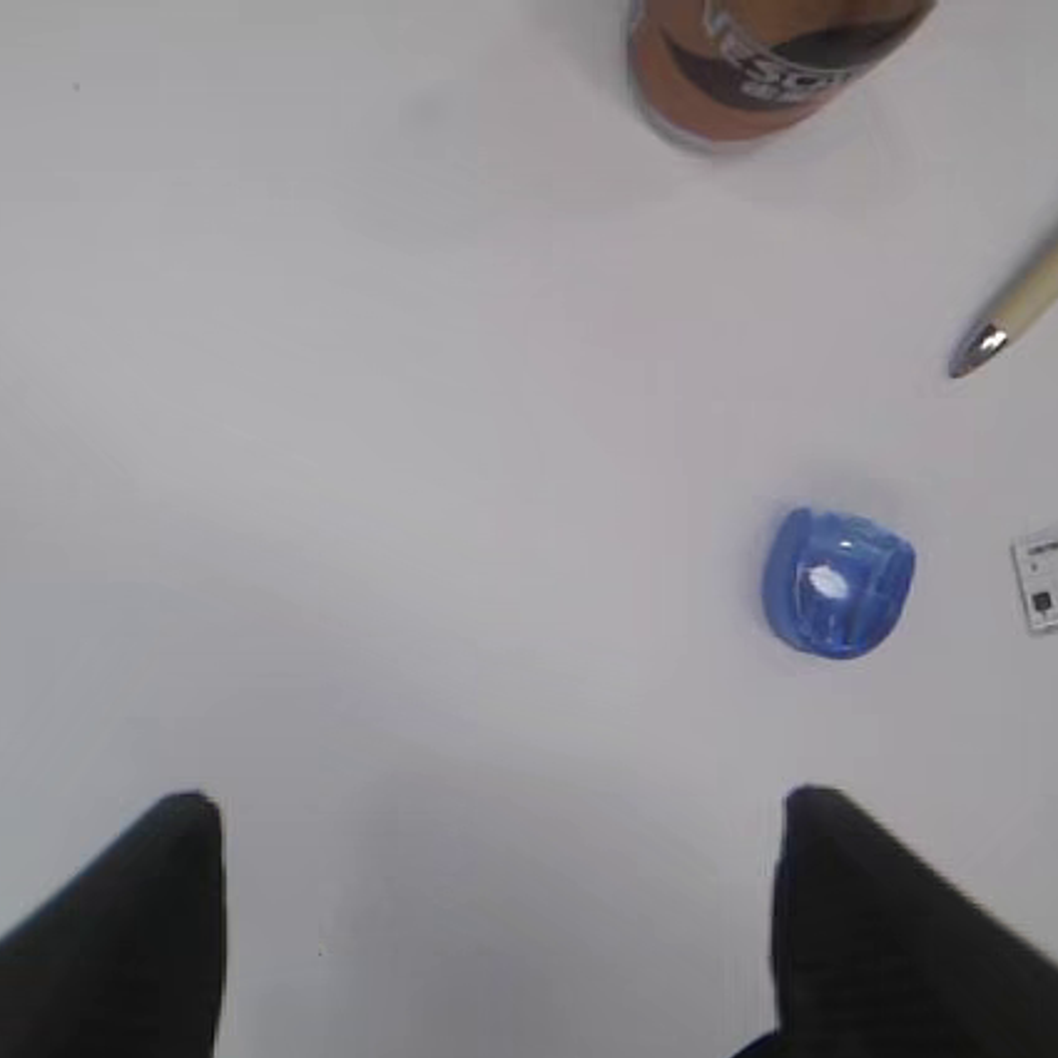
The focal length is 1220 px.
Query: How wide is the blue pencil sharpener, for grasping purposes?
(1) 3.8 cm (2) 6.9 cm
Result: 1
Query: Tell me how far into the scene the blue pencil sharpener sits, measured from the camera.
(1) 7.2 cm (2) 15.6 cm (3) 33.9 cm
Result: 3
